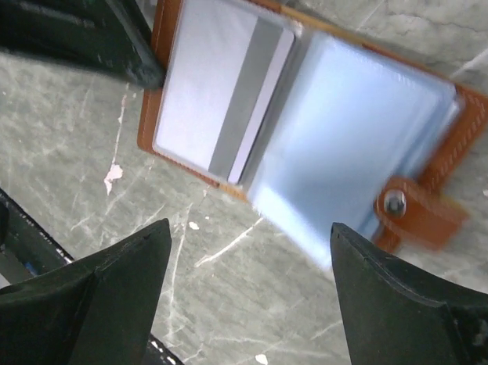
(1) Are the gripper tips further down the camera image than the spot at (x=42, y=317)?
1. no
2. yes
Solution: 1
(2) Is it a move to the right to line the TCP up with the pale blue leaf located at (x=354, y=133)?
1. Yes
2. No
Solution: 1
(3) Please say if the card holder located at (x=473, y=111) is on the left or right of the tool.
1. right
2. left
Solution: 1
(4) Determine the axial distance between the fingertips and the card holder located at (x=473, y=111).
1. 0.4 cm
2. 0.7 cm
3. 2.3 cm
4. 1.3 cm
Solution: 3
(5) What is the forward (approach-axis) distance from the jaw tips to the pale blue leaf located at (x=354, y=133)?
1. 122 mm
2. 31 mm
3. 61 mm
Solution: 2
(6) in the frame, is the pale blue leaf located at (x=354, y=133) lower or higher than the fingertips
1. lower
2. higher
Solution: 2
